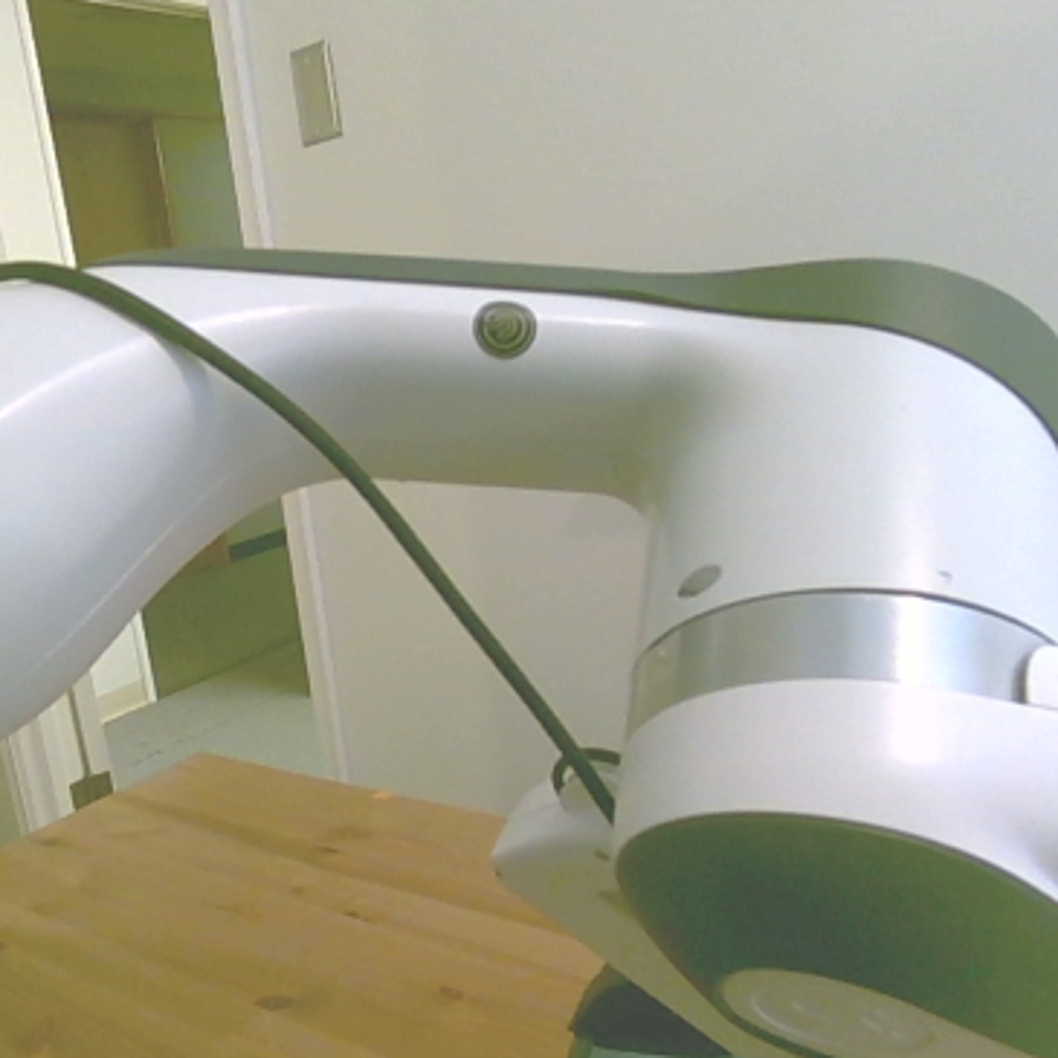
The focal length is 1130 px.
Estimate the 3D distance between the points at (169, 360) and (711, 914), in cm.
15.9
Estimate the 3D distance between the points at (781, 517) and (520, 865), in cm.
18.5
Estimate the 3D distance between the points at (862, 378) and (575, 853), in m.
0.17
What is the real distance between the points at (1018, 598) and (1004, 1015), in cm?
7.6
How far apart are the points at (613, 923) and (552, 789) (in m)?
0.05
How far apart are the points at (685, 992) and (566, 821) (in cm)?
8.4
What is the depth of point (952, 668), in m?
0.20
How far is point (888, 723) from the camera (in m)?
0.20
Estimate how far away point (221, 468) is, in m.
0.27
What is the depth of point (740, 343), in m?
0.26
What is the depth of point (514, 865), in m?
0.38
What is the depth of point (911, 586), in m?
0.21
